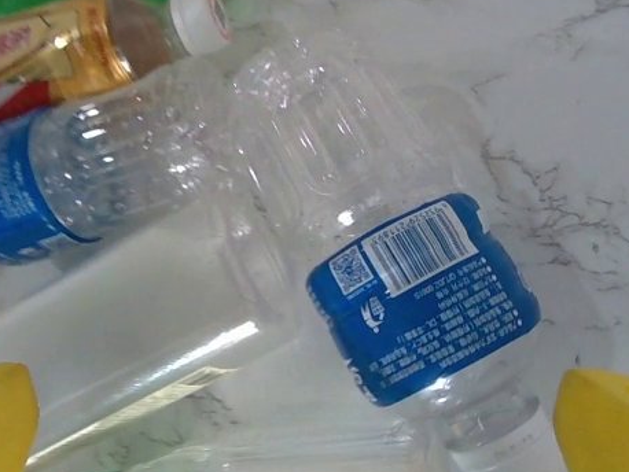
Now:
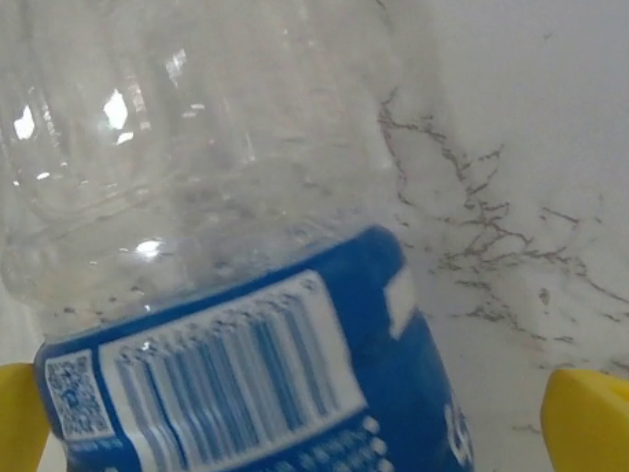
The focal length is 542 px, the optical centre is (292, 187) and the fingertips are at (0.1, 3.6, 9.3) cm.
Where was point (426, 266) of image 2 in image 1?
[519, 236]
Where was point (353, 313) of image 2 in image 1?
[464, 218]
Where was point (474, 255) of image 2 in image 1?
[548, 228]
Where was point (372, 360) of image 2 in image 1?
[476, 237]
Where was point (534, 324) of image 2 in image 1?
[591, 265]
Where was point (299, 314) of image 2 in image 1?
[443, 215]
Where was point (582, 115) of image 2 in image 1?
[606, 143]
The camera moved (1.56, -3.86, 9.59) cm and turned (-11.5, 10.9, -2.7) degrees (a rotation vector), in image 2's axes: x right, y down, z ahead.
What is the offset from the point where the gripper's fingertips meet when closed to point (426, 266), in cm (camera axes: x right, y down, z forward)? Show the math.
Same point in image 1: (519, 236)
Lens distortion: small
With the camera's turn undone = (519, 236) rotated by (11.5, -10.9, 2.7) degrees = (405, 135)
Shift in y = 135 - 266 = -131 px
Pixels from centre = 135 - 187 = -52 px
Depth = (focal length * move down - pixels from centre * move ahead) / shift = (542 * (-3.86) - (-52) * 9.59) / (-131) = (-2092.12 - (-498.68)) / (-131) = -1593.44 / (-131) = 12.2 cm
Right of the camera = (x - centre x) * depth / focal length = (426 - 292) * 12.2 / 542 = 3.0 cm
Down from the camera = (y - centre y) * depth / focal length = (266 - 187) * 12.2 / 542 = 1.8 cm
From the fingertips = (right, down, depth) - fingertips = (3.0, 1.8, 12.2) - (0.1, 3.6, 9.3) = (2.9, -1.8, 2.9) cm
Between the fingers? no
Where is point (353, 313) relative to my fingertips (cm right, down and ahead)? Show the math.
Same point in image 1: (464, 218)
Lens distortion: small
With the camera's turn undone = (464, 218) rotated by (11.5, -10.9, 2.7) degrees = (357, 115)
Shift in y = 115 - 313 = -198 px
Pixels from centre = 115 - 187 = -72 px
Depth = (focal length * move down - pixels from centre * move ahead) / shift = (542 * (-3.86) - (-72) * 9.59) / (-198) = (-2092.12 - (-690.48)) / (-198) = -1401.64 / (-198) = 7.1 cm
Right of the camera = (x - centre x) * depth / focal length = (353 - 292) * 7.1 / 542 = 0.8 cm
Down from the camera = (y - centre y) * depth / focal length = (313 - 187) * 7.1 / 542 = 1.7 cm
From the fingertips = (right, down, depth) - fingertips = (0.8, 1.7, 7.1) - (0.1, 3.6, 9.3) = (0.7, -1.9, -2.2) cm
Between the fingers? no
